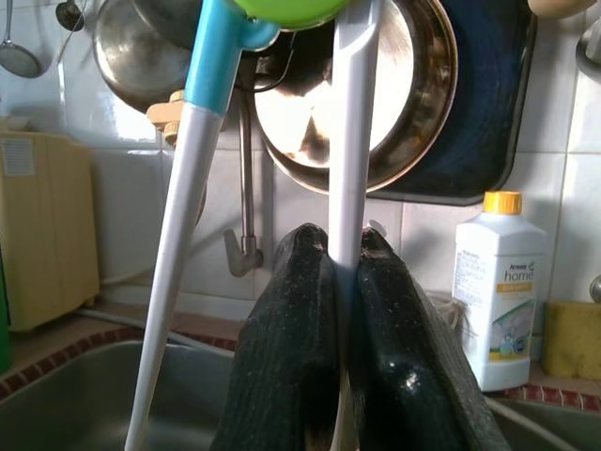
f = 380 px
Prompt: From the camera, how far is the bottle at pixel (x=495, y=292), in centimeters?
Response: 40.6 centimeters

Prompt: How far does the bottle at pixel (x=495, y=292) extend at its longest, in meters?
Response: 0.226 meters

